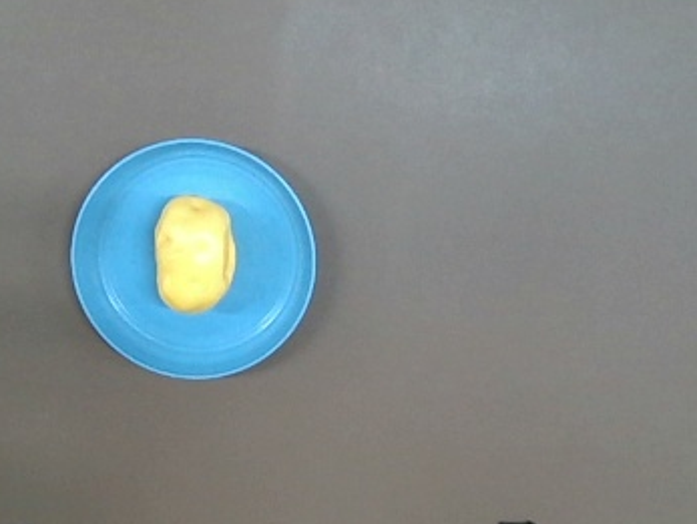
- How far does the camera sit from the surface at 81,87?
- About 0.625 m
- Find the distance between the surface at 177,506 and the camera.
- About 0.696 m
- What is the depth value of the surface at 334,370?
- About 0.679 m
- Could you estimate how far the surface at 21,420 is from the camera?
- About 0.676 m
- Measure the surface at 334,370 to the surface at 221,336, straight line.
- About 0.102 m
- Where along the depth axis is the surface at 392,342, counting from the camera?
- About 0.676 m
- From the camera, how far is the surface at 294,85?
- About 0.632 m
